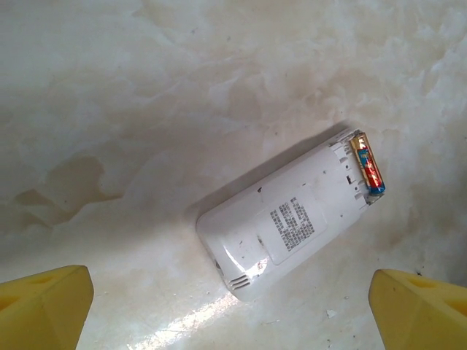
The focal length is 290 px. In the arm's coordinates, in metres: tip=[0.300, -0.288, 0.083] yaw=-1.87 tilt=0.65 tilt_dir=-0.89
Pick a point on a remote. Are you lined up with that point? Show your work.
Remote: pixel (284, 219)
Where the gripper would land if lowered straight down: (181, 248)
Error right in the image ≈ 0.053 m
Error up in the image ≈ 0.015 m
Image right, in the arm's axes = (cos(yaw), sin(yaw)) = (cos(-1.87), sin(-1.87)) = (-0.295, -0.956)
Image up, in the arm's axes = (-sin(yaw), cos(yaw)) = (0.956, -0.295)
Move = error right · image right + error up · image up = 0.053 · (-0.295, -0.956) + 0.015 · (0.956, -0.295) = (-0.001, -0.055) m
Target = tip + move = (0.300, -0.288) + (-0.001, -0.055) = (0.299, -0.343) m
Distance to move = √((-0.001)² + (-0.055)²) = 0.055 m
Lined up (within 0.02 m)? 0.055 ≥ 0.02, so no
